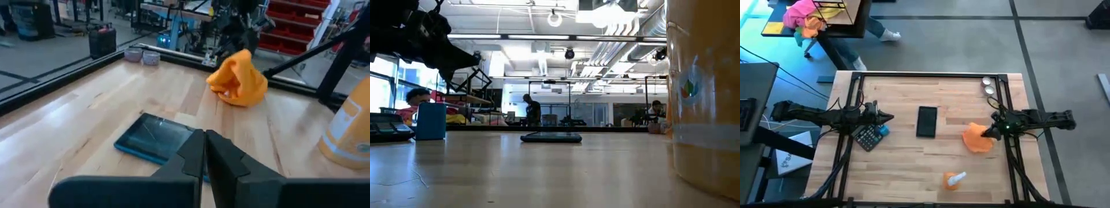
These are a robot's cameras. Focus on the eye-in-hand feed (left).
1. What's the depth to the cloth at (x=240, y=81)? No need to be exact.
48 centimetres.
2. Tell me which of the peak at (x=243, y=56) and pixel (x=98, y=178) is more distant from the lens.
The peak at (x=243, y=56).
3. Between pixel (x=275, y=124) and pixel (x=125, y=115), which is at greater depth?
Pixel (x=275, y=124).
